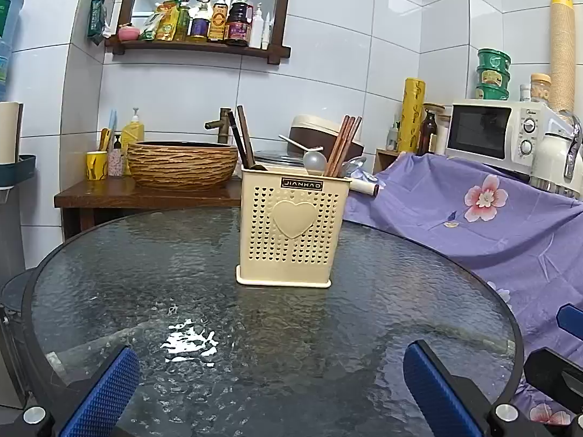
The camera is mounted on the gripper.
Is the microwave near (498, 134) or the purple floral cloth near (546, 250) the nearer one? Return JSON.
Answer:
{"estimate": "purple floral cloth"}
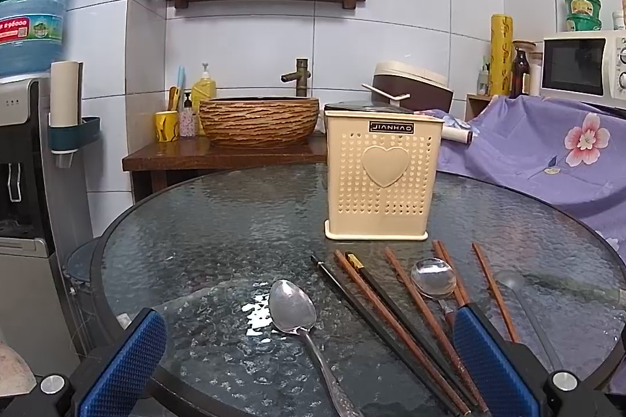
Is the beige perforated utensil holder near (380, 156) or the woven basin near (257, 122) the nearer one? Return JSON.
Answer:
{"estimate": "beige perforated utensil holder"}
